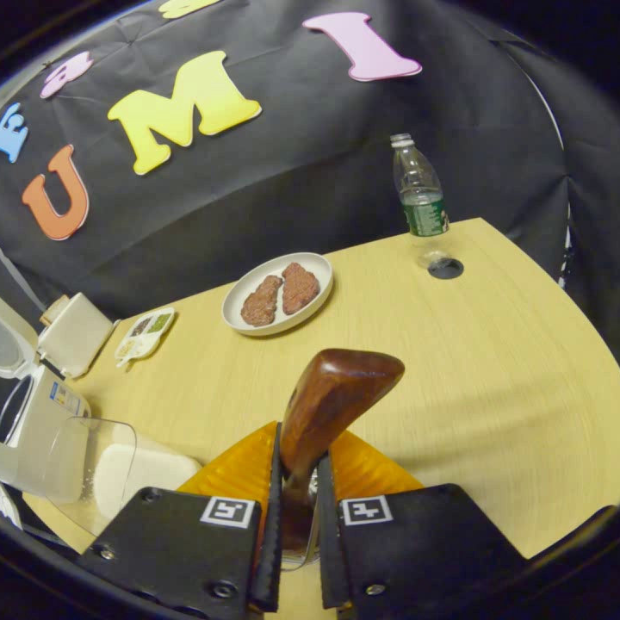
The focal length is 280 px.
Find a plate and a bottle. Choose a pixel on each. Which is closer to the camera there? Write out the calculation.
Plate: pixel (314, 263), depth ≈ 48.0 cm
Bottle: pixel (418, 186), depth ≈ 29.5 cm
Compare the depths: 29.5 < 48.0
Closer to the camera: bottle
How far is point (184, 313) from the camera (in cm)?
58.4
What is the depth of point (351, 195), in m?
0.543
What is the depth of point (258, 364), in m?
0.366
